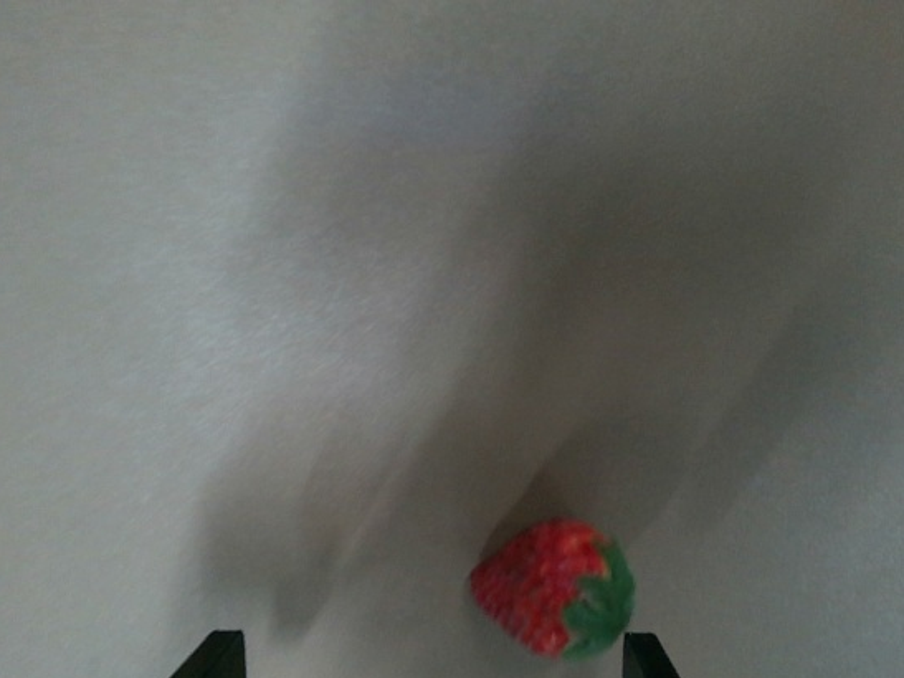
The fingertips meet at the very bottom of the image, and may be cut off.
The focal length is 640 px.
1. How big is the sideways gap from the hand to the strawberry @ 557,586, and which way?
right by 2.9 centimeters
